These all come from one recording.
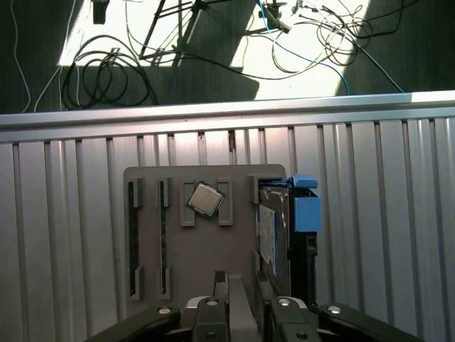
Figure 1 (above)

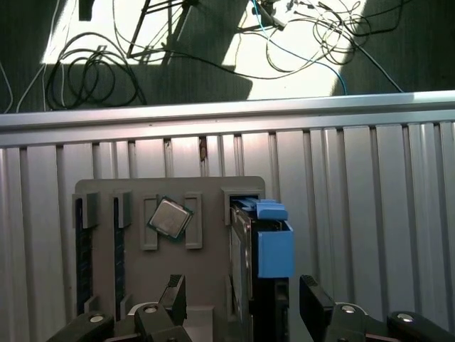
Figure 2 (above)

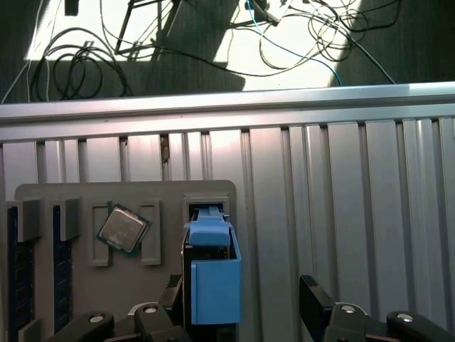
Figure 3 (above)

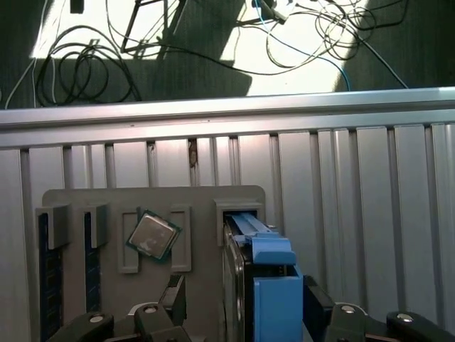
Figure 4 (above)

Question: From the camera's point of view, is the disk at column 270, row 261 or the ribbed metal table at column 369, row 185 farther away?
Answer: ribbed metal table

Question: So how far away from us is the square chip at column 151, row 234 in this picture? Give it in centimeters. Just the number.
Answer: 25.0

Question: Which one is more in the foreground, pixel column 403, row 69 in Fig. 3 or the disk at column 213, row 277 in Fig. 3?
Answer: disk at column 213, row 277 in Fig. 3

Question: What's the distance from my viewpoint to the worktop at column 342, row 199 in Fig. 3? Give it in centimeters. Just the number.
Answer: 28.4

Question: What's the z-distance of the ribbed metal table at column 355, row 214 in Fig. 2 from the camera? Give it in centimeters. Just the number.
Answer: 32.7

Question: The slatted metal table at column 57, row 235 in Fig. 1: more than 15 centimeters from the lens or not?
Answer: yes

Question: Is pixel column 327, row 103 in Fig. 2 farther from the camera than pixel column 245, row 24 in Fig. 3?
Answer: no

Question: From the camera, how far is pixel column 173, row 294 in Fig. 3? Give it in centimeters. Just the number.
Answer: 11.6

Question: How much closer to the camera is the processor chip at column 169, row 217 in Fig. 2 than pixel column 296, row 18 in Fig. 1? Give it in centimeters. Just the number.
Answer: 94.3

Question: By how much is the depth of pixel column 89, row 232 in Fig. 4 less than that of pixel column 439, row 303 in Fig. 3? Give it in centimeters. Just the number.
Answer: 4.7

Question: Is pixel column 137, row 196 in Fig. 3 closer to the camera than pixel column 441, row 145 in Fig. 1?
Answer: yes

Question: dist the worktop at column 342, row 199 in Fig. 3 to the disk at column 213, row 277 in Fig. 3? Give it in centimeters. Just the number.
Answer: 20.8

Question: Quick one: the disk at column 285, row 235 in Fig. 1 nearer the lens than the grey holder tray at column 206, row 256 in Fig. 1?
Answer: yes

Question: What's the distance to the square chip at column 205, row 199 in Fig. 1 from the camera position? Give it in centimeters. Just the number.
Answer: 34.9

